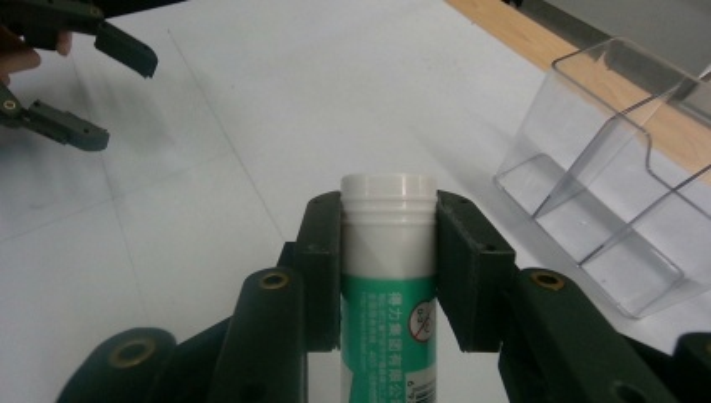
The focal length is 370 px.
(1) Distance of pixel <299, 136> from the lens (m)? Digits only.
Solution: 0.300
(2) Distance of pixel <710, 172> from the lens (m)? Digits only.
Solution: 0.261
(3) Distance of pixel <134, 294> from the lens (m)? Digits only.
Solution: 0.222
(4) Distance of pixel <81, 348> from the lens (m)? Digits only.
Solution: 0.203
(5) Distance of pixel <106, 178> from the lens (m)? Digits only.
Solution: 0.270
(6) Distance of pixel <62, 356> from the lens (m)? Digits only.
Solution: 0.201
